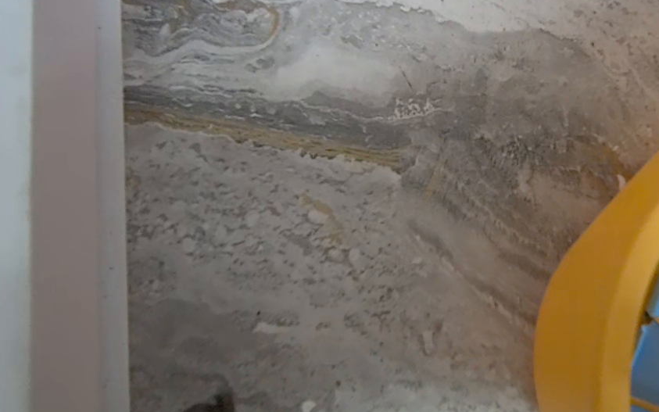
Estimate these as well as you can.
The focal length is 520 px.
The camera's distance to the spot at pixel (556, 240) comes out to 15 centimetres.
From the lens, the spot at pixel (451, 274) is about 15 centimetres away.
From the lens, the spot at pixel (320, 345) is about 15 centimetres away.
Measured from the camera, the spot at pixel (484, 131) is 15 centimetres away.
